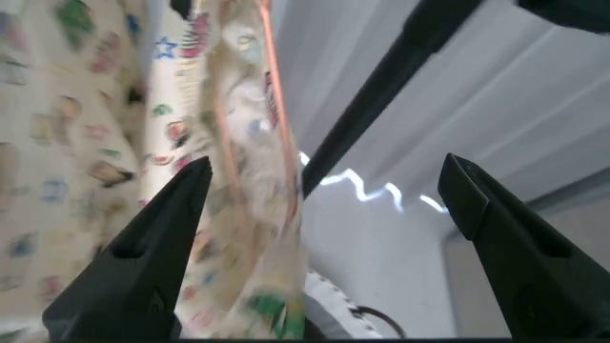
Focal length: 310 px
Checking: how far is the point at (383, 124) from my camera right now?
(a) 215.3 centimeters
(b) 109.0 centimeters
b
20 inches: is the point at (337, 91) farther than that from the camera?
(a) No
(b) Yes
b
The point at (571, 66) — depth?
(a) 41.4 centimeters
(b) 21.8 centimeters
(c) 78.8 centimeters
c
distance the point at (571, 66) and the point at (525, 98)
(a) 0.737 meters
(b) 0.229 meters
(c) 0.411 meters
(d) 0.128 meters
d
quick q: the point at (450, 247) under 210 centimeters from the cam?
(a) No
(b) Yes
b
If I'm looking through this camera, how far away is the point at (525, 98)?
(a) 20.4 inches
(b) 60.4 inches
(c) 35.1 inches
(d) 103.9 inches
c
